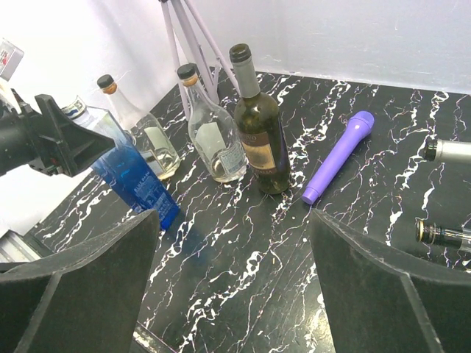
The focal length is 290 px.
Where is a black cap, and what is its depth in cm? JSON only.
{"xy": [239, 53], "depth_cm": 37.0}
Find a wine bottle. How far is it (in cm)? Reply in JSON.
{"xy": [257, 110], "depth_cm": 42.8}
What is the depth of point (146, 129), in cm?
58.7
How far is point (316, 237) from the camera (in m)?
0.138
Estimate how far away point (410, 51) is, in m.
0.610
